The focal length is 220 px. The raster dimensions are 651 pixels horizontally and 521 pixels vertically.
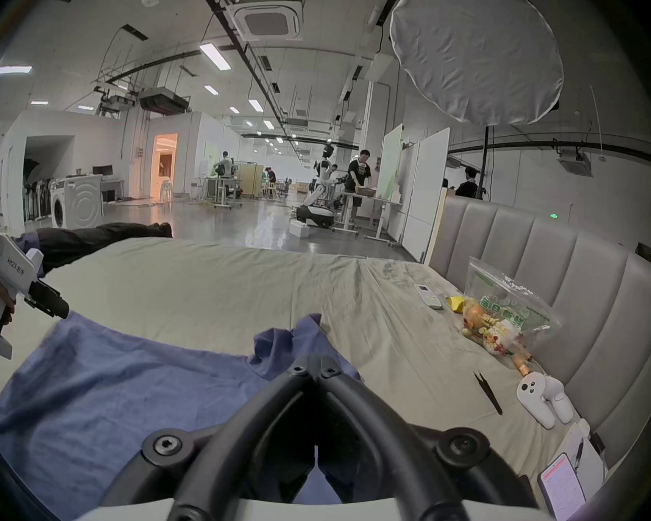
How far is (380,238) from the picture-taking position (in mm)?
3743

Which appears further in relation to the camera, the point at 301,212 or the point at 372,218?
the point at 372,218

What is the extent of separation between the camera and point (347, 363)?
1.112 ft

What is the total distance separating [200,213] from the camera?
3998 millimetres

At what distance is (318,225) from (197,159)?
4852 millimetres

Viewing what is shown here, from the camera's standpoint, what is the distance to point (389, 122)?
197.28 inches

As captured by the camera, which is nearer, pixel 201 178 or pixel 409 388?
pixel 409 388

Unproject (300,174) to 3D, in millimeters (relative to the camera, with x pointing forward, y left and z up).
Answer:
(6517, 784, 2771)

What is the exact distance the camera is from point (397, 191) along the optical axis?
135.82 inches

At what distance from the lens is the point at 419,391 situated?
0.963 ft

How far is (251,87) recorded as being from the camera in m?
5.115

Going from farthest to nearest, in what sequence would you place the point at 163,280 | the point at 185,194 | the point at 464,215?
1. the point at 185,194
2. the point at 464,215
3. the point at 163,280

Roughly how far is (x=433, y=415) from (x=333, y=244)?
2816 mm

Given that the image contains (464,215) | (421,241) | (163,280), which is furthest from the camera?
(421,241)

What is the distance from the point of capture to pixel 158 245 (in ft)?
2.340

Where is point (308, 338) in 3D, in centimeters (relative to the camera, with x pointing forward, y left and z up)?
(35.0, 2.8, -13.2)

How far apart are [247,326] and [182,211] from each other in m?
4.877

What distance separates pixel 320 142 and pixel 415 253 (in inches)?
214.13

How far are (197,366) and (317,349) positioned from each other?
0.198 metres

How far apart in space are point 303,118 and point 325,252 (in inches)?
254.03

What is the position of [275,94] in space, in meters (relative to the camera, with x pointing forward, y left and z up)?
(5.942, 1.692, 5.820)

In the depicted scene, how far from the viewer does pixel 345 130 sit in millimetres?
6366

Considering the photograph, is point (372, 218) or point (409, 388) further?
point (372, 218)
